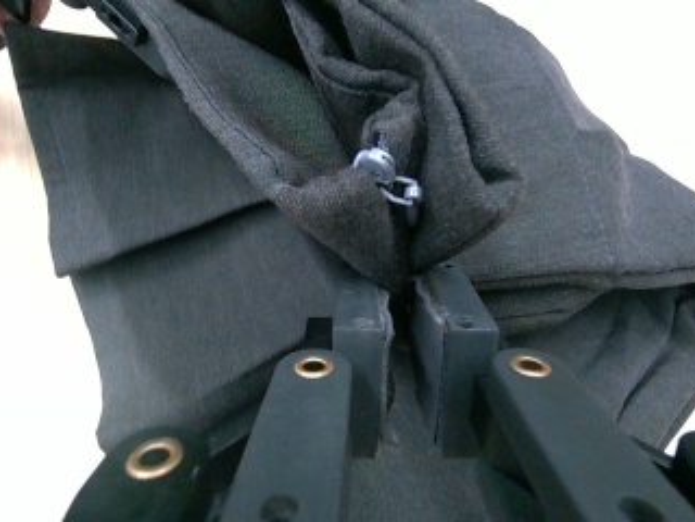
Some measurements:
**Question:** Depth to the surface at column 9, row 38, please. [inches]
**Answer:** The depth is 7.9 inches.

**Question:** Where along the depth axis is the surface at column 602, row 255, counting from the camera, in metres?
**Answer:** I'd estimate 0.133 metres.

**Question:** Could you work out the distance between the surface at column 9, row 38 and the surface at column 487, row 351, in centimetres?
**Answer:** About 23.4 centimetres.

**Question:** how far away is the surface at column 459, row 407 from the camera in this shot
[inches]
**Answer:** 3.0 inches or so.

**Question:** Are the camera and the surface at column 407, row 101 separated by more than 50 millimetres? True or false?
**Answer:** true

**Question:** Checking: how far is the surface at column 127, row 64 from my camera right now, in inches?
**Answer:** Looks like 8.7 inches.

